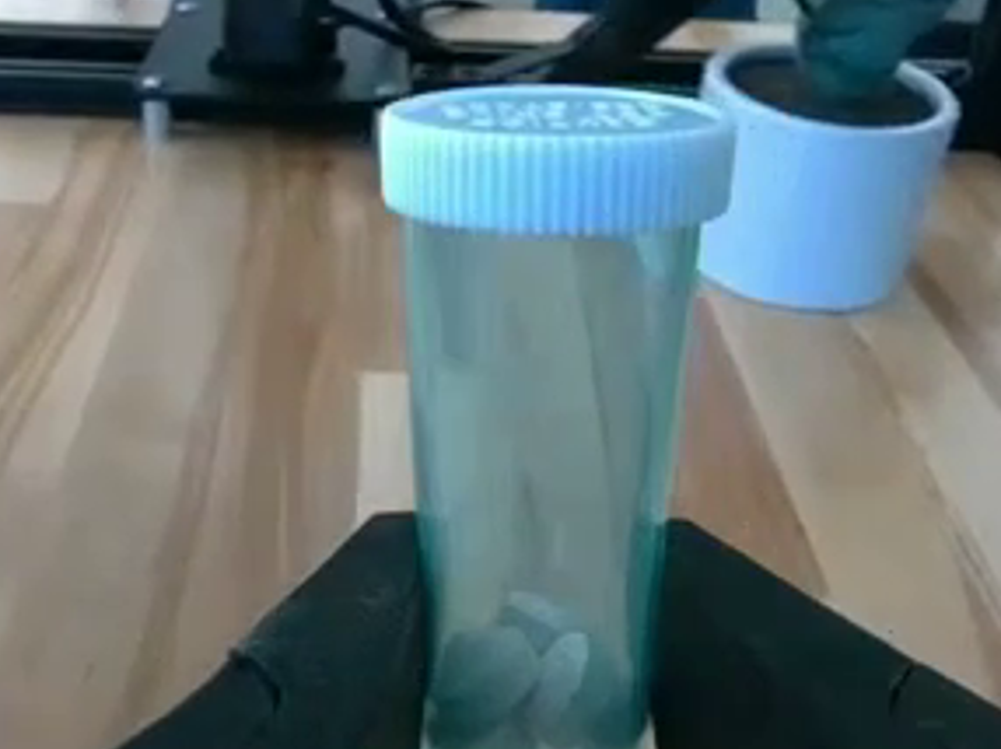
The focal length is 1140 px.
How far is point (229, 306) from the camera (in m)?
0.419
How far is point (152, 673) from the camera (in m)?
0.281
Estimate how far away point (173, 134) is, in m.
0.537
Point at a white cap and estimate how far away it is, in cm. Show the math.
Location: (523, 159)
Edges: (381, 152), (728, 167)
Size in pixels = sqrt((728 - 381)^2 + (167 - 152)^2) = 347 px
Real size ≈ 2.5 cm
Depth = focal length * real size / size in pixels = 1140 * 2.5 / 347 = 8.2 cm
